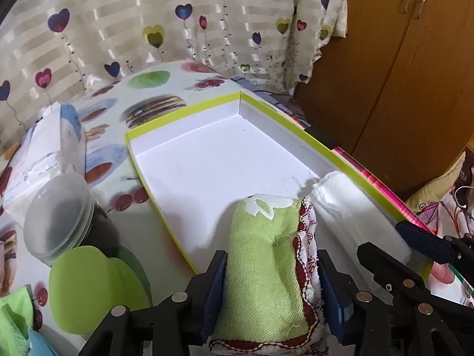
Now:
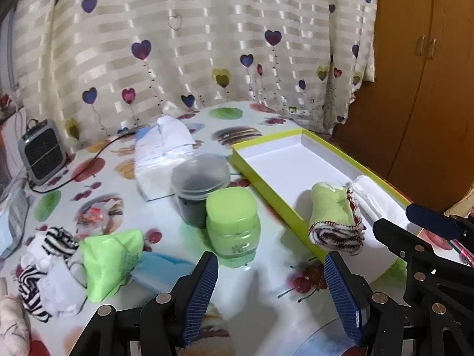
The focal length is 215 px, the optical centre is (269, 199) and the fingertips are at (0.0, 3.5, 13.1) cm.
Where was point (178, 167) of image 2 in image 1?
[32, 201]
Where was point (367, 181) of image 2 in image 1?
[343, 183]
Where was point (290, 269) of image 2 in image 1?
out of view
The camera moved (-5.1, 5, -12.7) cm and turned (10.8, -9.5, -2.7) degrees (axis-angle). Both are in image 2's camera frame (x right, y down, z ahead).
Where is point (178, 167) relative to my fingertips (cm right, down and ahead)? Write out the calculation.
In image 1: (32, 201)
Lens distortion: too large to triangulate
Depth ~ 23.8 cm
Right of the camera ~ -10.9 cm
Down from the camera ~ -3.9 cm
From the fingertips = (right, down, depth) - fingertips = (-10.9, -3.9, 23.8) - (0.0, 3.5, 13.1) = (-10.9, -7.4, 10.7) cm
Between the fingers? no
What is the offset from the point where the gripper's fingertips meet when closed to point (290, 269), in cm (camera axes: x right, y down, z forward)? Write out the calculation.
In image 1: out of view, so can't triangulate
Depth ~ 21.8 cm
Right of the camera ~ 2.2 cm
Down from the camera ~ 7.4 cm
From the fingertips = (right, down, depth) - fingertips = (2.2, 7.4, 21.8) - (0.0, 3.5, 13.1) = (2.2, 3.9, 8.7) cm
Between the fingers? no
